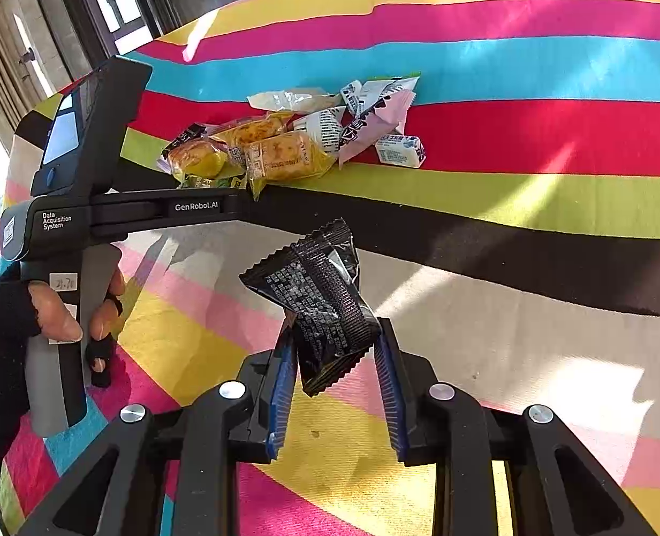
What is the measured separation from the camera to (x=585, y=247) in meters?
0.140

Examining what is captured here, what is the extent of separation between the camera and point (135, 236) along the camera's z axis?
0.278 meters

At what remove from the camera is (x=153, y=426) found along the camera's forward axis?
68 millimetres

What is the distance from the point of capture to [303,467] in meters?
0.119

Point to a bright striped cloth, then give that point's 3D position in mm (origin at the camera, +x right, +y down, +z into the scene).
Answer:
[548, 69], at (168, -149, 176)

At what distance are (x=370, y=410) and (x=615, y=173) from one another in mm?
195

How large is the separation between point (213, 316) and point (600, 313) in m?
0.211

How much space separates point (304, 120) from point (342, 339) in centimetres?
22.3

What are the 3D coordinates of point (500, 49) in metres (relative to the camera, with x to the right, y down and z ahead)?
(0.139, -0.176, 0.198)

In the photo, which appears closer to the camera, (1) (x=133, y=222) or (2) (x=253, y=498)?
(2) (x=253, y=498)

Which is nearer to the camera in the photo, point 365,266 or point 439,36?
point 365,266

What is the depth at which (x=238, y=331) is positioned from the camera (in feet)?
0.572

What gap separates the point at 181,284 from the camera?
21.3 cm

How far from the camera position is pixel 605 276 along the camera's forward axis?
0.126 metres

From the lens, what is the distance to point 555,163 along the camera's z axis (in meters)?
0.169

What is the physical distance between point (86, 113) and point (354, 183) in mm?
187

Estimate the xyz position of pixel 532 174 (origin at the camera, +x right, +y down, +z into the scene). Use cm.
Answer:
(13.1, -5.9, 17.8)

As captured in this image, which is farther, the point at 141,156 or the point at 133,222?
the point at 141,156

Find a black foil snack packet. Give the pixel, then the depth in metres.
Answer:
(324, 299), 0.114 metres
